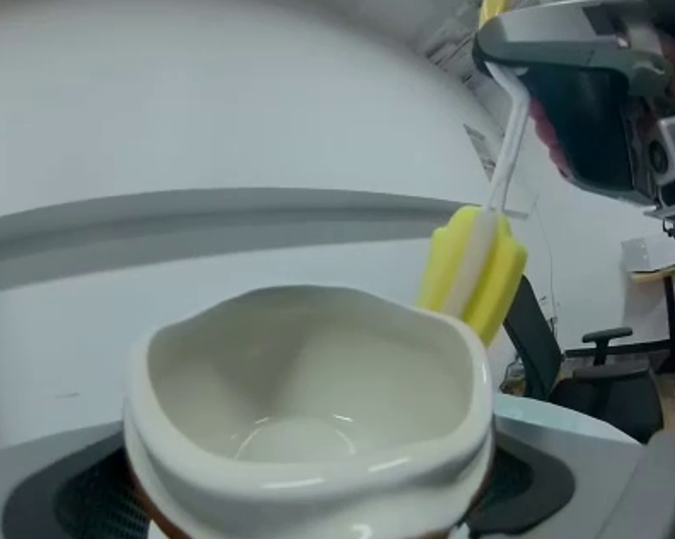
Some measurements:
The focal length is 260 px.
<question>Let me know how far beyond the spot at <130, 79> the spot at <541, 295> sits along the viewing direction.
A. 2657 millimeters
B. 1646 millimeters</question>
<answer>B.</answer>
<question>If I'm looking through this camera, how far away is the spot at <333, 183>?
A. 698 millimeters
B. 1766 millimeters
C. 1110 millimeters
D. 2808 millimeters</question>
<answer>C.</answer>
<question>Check the photo: how much farther is the spot at <423, 253> than the spot at <108, 292>?
A. 1675 millimeters
B. 898 millimeters
C. 482 millimeters</question>
<answer>B.</answer>
<question>the spot at <237, 169> further than 2000 millimeters from cam
A. Yes
B. No</question>
<answer>B.</answer>
<question>how about the spot at <188, 144>, is it farther than 2000 millimeters from the camera
A. No
B. Yes</question>
<answer>A.</answer>
<question>Now find how far the spot at <188, 144> is from the spot at <237, 169>.
A. 96 millimeters
B. 962 millimeters
C. 207 millimeters
D. 446 millimeters</question>
<answer>C.</answer>
<question>Now find how far the spot at <333, 183> is from the spot at <130, 79>.
A. 7873 millimeters
B. 968 millimeters
C. 3915 millimeters
D. 1947 millimeters</question>
<answer>B.</answer>
<question>How far do you reckon the spot at <541, 295> is from the spot at <423, 253>?
A. 2934 millimeters
B. 1829 millimeters
C. 1140 millimeters
D. 4706 millimeters</question>
<answer>B.</answer>
